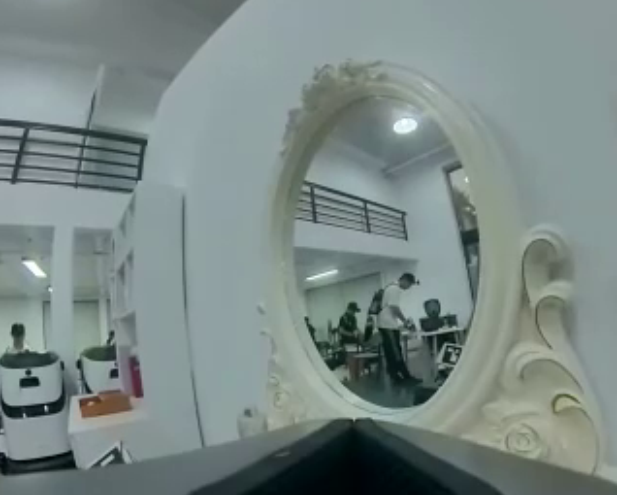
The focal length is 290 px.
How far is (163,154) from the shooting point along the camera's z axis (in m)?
2.397

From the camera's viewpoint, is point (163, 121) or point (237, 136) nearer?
point (237, 136)

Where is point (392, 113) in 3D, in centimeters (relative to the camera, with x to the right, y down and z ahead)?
(14.2, -23.9, 48.3)

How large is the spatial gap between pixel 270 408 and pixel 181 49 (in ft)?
17.787

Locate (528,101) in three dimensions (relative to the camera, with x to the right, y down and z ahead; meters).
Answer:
(0.280, -0.202, 0.303)

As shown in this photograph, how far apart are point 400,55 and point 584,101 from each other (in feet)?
1.112

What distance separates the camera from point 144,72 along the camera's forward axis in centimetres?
425.1

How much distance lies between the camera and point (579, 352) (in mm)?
234

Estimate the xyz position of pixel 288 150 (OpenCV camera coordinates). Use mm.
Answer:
(-49, -219, 660)

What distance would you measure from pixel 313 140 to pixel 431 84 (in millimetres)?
309

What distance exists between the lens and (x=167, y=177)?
2.117 m

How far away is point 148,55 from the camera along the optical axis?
4112mm

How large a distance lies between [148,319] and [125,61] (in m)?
4.771

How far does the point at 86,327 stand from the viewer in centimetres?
441.9

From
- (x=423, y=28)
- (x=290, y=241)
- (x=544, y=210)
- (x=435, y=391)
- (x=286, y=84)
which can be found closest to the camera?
(x=544, y=210)

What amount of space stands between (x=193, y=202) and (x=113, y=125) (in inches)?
158.40

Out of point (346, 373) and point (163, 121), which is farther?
point (163, 121)

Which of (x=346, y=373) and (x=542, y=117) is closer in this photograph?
(x=542, y=117)

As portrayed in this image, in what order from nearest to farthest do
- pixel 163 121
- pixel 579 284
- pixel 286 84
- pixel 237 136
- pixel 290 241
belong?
pixel 579 284, pixel 290 241, pixel 286 84, pixel 237 136, pixel 163 121

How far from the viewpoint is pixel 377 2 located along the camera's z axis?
0.550 m

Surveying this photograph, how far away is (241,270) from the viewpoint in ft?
3.065

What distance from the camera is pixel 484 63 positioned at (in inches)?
13.95

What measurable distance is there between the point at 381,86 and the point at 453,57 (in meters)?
0.128
